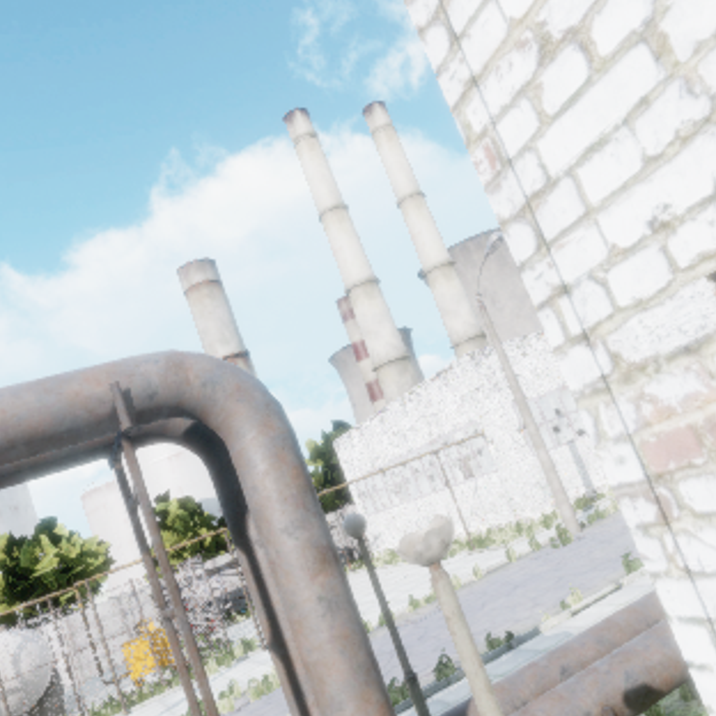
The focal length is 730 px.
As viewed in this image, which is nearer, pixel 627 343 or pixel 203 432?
pixel 627 343

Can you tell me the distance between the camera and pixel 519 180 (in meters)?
3.92

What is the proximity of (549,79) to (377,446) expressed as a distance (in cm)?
3931

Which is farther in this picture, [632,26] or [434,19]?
[434,19]

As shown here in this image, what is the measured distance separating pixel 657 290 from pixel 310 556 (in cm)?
383

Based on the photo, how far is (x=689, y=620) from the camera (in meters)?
3.60

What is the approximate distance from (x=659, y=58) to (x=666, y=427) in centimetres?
166

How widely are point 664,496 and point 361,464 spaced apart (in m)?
41.9

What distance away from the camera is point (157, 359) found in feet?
20.4

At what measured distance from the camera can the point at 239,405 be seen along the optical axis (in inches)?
248

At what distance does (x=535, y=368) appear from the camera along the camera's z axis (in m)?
33.0

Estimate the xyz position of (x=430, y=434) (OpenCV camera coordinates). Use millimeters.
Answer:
(3760, 3887, 36549)

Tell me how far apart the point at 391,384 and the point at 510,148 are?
48418 millimetres

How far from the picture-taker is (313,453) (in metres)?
54.0

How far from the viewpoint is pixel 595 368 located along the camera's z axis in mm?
3757

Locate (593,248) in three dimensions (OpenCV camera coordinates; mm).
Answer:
(1179, -537, 3571)

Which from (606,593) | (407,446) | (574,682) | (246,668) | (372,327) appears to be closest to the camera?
(574,682)

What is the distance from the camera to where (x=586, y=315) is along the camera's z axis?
3.72 m

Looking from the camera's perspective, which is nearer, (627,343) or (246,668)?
(627,343)

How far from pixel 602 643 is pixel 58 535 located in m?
45.1

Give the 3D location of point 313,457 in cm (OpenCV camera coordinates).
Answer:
(-306, 739, 5420)

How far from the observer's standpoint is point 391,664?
16.4 metres

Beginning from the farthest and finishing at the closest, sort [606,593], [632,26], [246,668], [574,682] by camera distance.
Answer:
1. [246,668]
2. [606,593]
3. [574,682]
4. [632,26]
